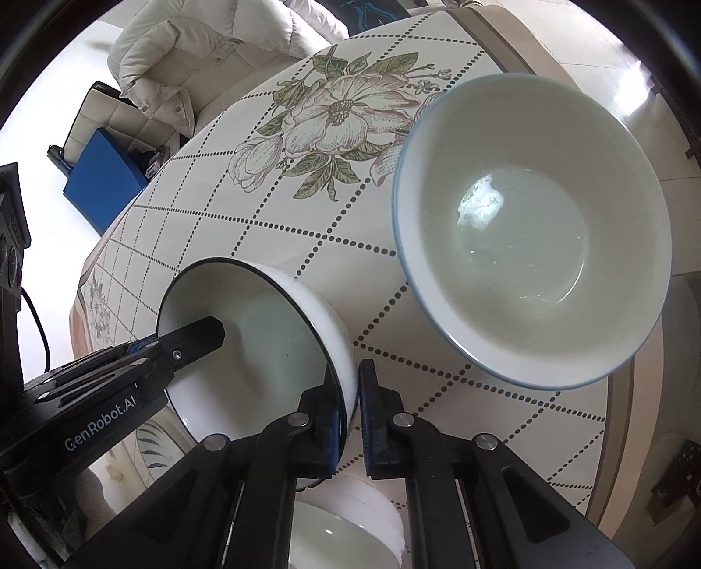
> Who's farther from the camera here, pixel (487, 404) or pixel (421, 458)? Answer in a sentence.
Pixel (487, 404) is the farther one.
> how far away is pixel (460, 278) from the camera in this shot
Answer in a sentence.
The depth is 0.13 meters.
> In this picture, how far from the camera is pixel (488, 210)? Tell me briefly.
0.12 meters or so.
